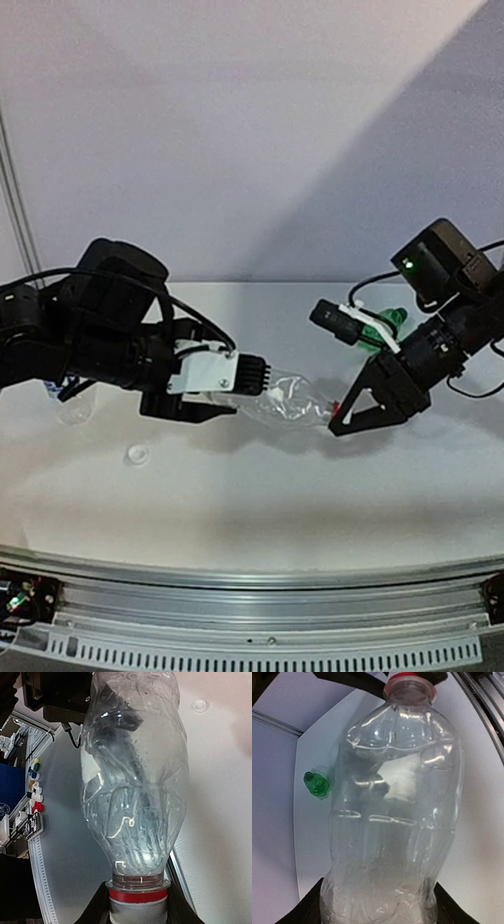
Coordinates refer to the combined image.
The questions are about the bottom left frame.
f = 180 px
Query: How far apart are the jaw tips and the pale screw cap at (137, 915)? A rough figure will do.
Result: 1 inch
